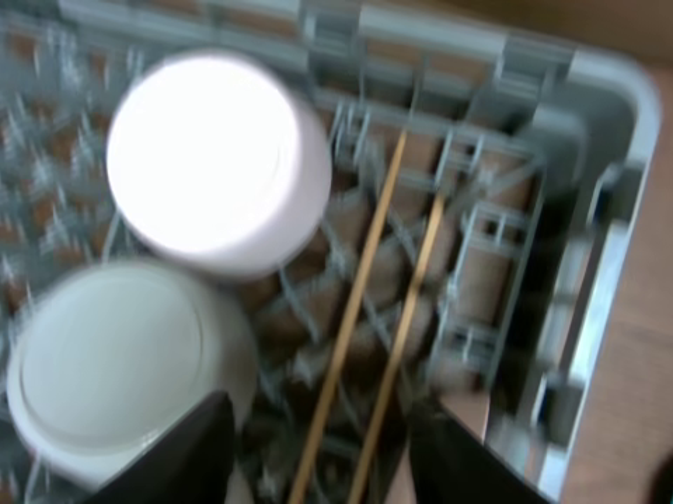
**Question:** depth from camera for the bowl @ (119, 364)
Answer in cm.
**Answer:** 19.8 centimetres

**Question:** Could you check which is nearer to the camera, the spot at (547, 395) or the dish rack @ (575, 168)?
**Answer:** the spot at (547, 395)

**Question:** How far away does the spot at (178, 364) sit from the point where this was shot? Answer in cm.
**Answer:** 19.9 centimetres

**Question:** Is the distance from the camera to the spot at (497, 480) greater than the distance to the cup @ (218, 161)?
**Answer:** no

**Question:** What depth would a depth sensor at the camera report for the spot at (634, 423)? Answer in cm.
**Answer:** 27.9 centimetres

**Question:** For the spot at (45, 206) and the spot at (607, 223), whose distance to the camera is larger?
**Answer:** the spot at (45, 206)

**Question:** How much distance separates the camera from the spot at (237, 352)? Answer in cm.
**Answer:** 22.3 centimetres

